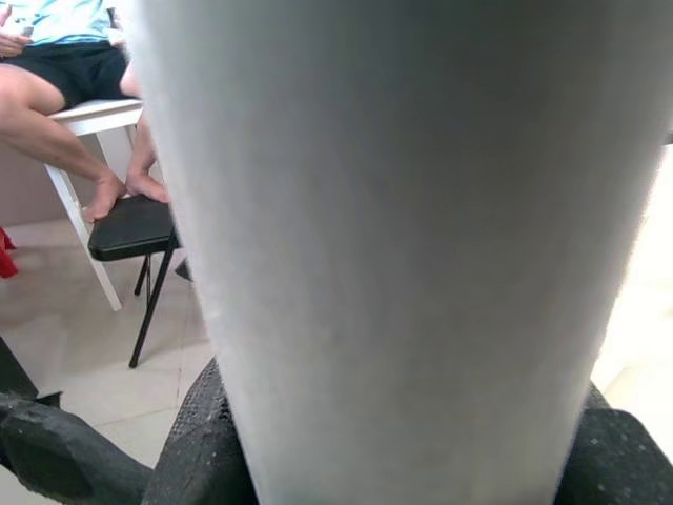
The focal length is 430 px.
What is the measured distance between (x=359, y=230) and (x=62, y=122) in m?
1.144

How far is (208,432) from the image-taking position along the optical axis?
0.061 metres

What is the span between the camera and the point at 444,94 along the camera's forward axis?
38 mm

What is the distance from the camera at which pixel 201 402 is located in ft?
0.215

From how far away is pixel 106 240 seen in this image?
0.911 m

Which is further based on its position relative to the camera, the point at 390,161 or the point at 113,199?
the point at 113,199

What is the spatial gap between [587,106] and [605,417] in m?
0.048

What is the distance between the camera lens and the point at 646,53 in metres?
0.038

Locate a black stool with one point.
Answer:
(131,225)

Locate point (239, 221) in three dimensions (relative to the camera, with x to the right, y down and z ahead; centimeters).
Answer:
(-1.1, -0.3, 4.7)

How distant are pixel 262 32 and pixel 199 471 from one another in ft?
0.181

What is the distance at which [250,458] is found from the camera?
2.38 inches

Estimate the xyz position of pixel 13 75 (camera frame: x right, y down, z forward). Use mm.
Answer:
(-692, -364, 890)

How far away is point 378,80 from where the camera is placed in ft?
0.124

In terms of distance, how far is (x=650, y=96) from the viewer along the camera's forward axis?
40mm
